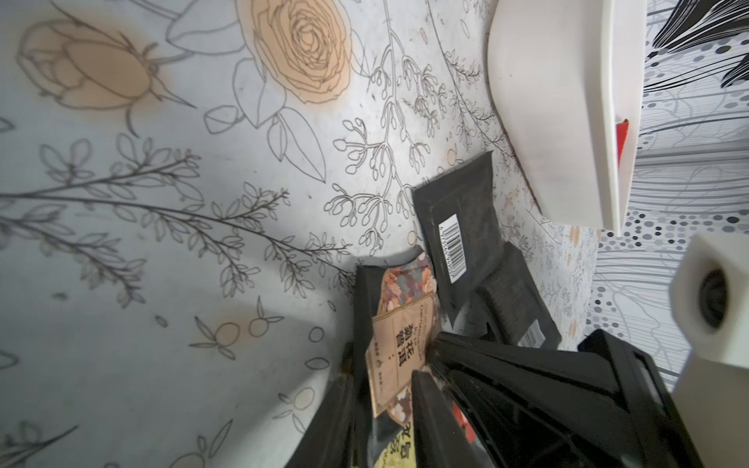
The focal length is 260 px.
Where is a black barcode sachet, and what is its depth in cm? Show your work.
Location: (453, 231)
Opposite edges: (447, 219), (458, 278)
Size in the image = √((458 - 447)² + (278 - 219)²) = 60 px
True size ≈ 3.6 cm
Depth = focal length × true size / size in the image = 260 × 3.6 / 60 = 15.6 cm
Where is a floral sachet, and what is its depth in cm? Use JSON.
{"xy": [401, 324], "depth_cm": 12.3}
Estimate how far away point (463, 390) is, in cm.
13.5
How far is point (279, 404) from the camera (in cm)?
9.3
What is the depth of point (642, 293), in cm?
61.3
